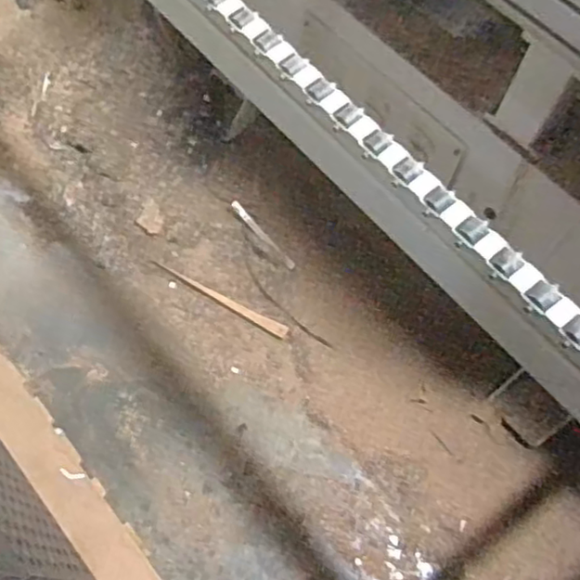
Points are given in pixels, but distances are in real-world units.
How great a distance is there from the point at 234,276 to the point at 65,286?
459 millimetres

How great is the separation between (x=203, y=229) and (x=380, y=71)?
0.633 m

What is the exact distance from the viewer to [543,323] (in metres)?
0.700

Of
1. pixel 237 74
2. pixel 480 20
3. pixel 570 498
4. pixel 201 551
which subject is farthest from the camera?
pixel 570 498

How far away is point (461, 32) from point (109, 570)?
4.004 ft

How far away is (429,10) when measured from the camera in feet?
4.184

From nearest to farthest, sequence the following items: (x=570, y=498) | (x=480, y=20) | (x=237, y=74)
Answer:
(x=237, y=74)
(x=480, y=20)
(x=570, y=498)

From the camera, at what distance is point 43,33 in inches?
83.06

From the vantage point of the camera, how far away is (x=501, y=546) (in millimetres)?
1511

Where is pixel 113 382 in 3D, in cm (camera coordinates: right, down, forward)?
(-45.3, 23.9, 160.4)

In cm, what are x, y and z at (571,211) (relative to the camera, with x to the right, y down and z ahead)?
(46.5, -12.4, 117.9)

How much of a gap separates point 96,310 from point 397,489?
0.894 meters

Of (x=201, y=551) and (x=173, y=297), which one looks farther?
(x=173, y=297)

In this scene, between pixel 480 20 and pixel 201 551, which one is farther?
pixel 201 551

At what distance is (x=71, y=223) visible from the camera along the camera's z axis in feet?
5.851

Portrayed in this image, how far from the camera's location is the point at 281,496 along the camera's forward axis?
150.8cm

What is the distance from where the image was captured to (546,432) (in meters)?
1.542

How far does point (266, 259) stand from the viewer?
5.619ft

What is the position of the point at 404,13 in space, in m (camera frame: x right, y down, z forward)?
(0.202, -0.501, 1.309)

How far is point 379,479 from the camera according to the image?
1.530 meters

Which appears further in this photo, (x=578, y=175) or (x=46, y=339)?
(x=46, y=339)

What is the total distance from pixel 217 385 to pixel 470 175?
749 mm

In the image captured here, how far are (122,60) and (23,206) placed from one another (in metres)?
0.484
